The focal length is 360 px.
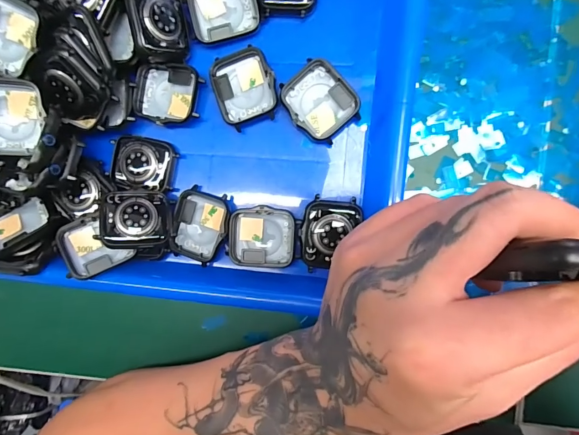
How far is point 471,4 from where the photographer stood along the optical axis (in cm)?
24.1

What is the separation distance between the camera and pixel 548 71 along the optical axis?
0.235 meters

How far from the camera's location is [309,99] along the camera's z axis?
9.44 inches

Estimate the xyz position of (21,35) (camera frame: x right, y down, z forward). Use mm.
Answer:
(-157, -106, 208)

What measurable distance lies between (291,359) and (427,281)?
3.45 inches

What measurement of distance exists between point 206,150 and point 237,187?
0.033m

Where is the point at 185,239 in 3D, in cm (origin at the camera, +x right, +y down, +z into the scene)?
(-7.3, 1.6, 24.6)

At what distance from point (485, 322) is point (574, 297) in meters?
0.029

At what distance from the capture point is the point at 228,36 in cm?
24.4

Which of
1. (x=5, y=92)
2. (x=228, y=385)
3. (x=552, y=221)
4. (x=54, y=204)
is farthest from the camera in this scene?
(x=54, y=204)

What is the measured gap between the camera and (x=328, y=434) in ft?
0.525

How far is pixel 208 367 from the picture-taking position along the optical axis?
8.03 inches

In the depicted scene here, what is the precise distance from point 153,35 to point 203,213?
4.41 inches

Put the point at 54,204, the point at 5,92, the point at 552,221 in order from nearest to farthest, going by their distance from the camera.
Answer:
1. the point at 552,221
2. the point at 5,92
3. the point at 54,204

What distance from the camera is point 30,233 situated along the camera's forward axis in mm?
228

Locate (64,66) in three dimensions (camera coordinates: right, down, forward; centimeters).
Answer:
(-12.9, -8.5, 20.4)

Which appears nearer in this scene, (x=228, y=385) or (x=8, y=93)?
(x=228, y=385)

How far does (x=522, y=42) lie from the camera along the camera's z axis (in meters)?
0.236

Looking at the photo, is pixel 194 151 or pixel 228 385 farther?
pixel 194 151

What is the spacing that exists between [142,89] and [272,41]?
0.092 meters

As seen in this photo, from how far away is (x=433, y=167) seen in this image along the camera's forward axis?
0.792ft

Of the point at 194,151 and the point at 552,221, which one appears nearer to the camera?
the point at 552,221

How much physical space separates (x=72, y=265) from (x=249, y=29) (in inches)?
7.45
